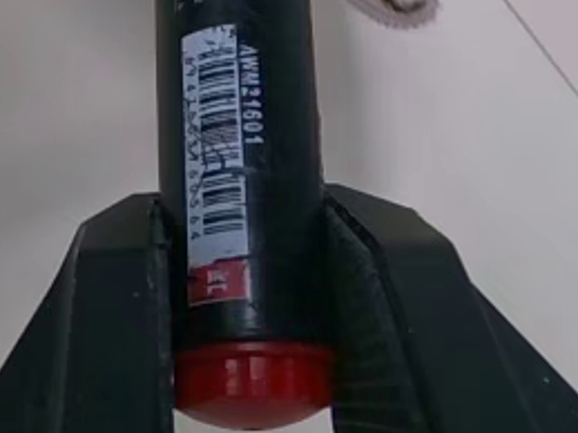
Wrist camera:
quick q: point x=27, y=117 farther from cam than point x=349, y=400? Write 1 for yes and 0 for no.
=> 1
quick q: point x=322, y=262 farther from cam than point x=141, y=347? Write 1 for yes and 0 for no.
=> 1
What depth does the camera see point x=257, y=391 at?
=> 8.2 cm
Depth to point x=259, y=427, please.
=> 8.6 cm
What is the distance between the camera and point x=387, y=235?
=> 8.4 cm
how far away is point x=259, y=427 from point x=257, y=391
=> 0.6 cm
